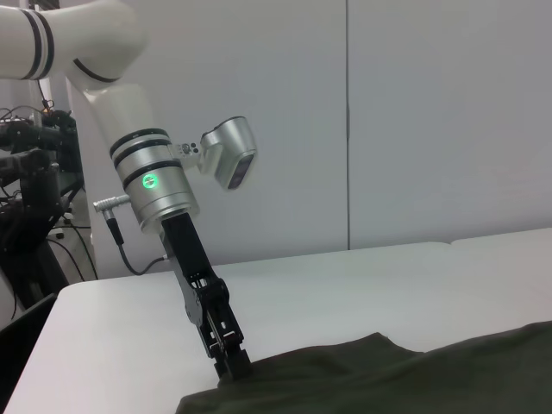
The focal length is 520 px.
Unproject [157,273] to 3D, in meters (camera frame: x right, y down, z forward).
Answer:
(-0.185, 0.097, 0.783)

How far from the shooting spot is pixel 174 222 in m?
0.464

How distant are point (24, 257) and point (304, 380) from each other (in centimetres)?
136.7

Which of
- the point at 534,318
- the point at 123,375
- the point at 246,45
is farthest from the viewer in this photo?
the point at 246,45

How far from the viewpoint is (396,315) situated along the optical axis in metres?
0.612

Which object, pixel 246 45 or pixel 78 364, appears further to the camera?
pixel 246 45

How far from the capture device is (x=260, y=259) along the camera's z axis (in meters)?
0.840

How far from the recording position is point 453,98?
0.824m

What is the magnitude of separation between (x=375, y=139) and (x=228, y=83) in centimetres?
24.3

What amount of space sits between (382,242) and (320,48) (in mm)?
329

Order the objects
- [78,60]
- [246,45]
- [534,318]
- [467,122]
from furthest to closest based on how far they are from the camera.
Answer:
[467,122], [246,45], [534,318], [78,60]

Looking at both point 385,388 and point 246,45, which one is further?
point 246,45

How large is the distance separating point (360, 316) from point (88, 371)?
11.85 inches

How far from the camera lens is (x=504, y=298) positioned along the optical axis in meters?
0.641

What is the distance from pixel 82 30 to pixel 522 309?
546 millimetres

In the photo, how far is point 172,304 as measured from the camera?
0.671 metres

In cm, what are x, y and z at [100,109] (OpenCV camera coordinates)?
(-16.3, -9.0, 47.5)

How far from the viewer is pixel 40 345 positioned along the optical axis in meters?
0.581

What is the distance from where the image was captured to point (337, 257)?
81.3 cm

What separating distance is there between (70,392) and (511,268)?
57.9 centimetres

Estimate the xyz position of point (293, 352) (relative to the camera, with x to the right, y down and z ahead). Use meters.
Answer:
(0.013, 0.147, 0.538)

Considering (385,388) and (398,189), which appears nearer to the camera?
(385,388)

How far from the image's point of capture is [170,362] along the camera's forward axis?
1.756 feet
